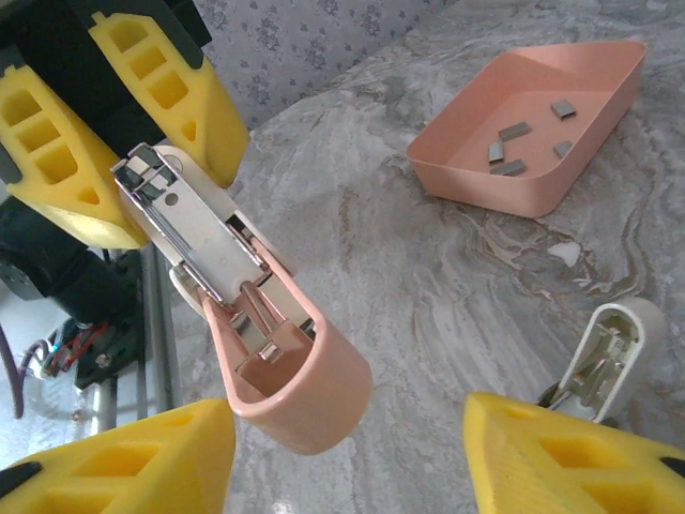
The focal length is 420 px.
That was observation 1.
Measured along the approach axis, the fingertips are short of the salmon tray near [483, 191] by 235 mm.
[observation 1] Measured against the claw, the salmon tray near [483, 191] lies right.
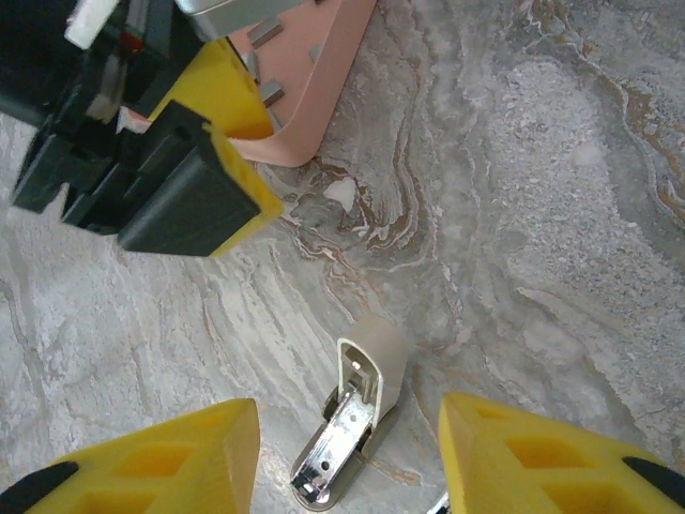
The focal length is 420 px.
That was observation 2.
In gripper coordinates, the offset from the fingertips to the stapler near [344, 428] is 0 mm left, 78 mm down and 67 mm forward.
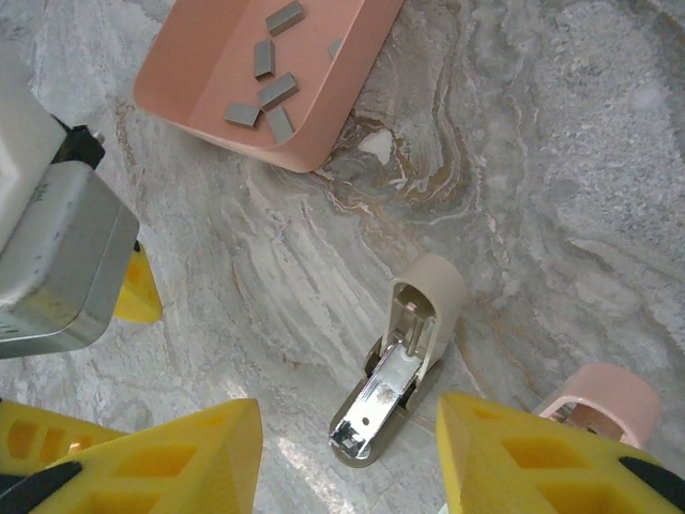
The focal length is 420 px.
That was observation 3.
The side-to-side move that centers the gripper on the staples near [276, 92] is 42 mm left.
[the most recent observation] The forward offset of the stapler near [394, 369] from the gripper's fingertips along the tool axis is 73 mm.
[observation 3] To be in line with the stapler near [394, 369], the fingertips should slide 21 mm right.
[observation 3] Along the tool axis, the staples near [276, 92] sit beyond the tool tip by 210 mm.
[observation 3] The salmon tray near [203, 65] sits 274 mm from the gripper's fingertips.
